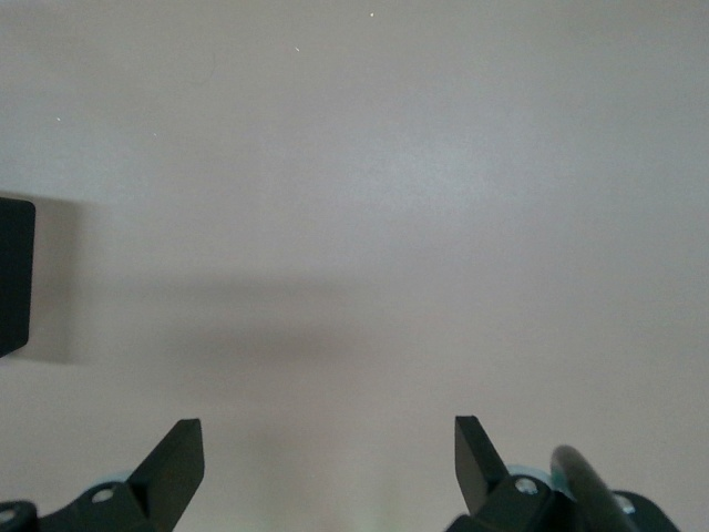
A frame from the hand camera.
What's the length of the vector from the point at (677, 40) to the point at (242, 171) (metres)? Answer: approx 0.649 m
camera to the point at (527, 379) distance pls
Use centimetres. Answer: Somewhere near 66.2 cm.
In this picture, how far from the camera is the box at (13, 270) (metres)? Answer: Around 0.604 m.
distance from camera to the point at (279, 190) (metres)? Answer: Roughly 0.635 m from the viewpoint.
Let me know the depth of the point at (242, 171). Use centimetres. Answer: 63.2 cm, roughly.
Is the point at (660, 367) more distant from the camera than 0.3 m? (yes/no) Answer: Yes.
